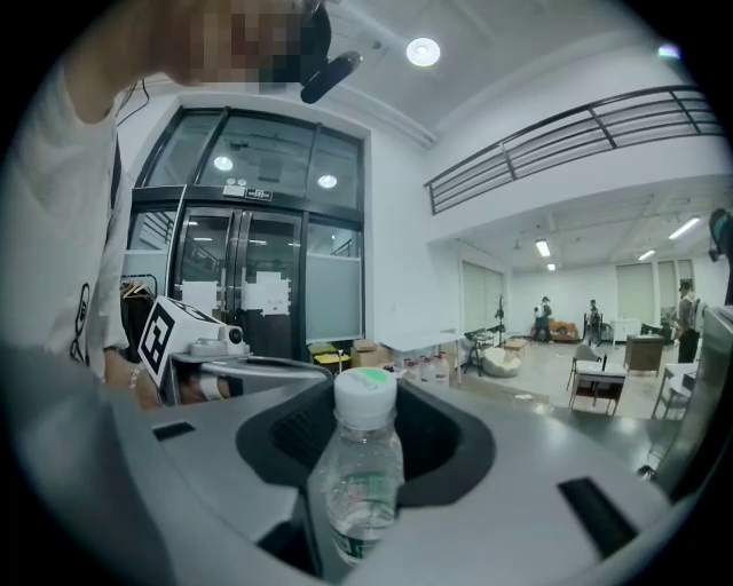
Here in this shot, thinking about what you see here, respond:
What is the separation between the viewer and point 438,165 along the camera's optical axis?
2913 mm

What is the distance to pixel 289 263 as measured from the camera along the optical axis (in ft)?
6.89

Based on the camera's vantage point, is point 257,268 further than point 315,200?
No

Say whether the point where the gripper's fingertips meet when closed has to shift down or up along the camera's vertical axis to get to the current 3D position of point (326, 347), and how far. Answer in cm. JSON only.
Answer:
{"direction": "down", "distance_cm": 74.9}

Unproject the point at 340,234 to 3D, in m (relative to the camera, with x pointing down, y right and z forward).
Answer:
(-0.938, -0.470, 2.605)

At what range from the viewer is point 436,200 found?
117.25 inches

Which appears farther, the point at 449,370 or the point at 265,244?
the point at 449,370

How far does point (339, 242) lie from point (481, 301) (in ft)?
13.84

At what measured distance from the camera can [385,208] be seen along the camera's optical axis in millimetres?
2592

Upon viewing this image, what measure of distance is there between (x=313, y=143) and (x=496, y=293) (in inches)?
253.11

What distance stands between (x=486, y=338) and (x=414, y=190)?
12.352ft

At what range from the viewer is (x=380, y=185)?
2576 mm

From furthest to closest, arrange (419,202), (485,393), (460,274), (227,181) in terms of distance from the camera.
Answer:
(460,274) > (419,202) > (485,393) > (227,181)

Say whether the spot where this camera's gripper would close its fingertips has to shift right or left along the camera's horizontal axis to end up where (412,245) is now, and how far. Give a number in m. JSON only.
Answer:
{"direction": "right", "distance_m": 0.739}

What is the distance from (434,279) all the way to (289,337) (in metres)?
2.63

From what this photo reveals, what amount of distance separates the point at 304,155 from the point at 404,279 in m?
2.63

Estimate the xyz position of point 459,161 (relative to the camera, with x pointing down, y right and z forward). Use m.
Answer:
(-2.361, 1.602, 2.424)

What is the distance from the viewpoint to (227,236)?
65.97 inches

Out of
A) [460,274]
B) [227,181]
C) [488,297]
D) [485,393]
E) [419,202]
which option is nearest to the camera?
[227,181]

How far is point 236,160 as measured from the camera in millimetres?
1682

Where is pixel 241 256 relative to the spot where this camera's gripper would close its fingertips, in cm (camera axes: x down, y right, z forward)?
(-49.7, -156.8, 167.1)

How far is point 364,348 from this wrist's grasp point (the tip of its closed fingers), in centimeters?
199.2

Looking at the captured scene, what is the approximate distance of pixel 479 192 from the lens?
2.24 metres

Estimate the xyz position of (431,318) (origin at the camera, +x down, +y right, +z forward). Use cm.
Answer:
(47.1, 112.0, 304.5)

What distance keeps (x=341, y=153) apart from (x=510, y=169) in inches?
109.66

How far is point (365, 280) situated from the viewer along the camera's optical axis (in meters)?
2.60

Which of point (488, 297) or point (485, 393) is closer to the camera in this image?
point (485, 393)
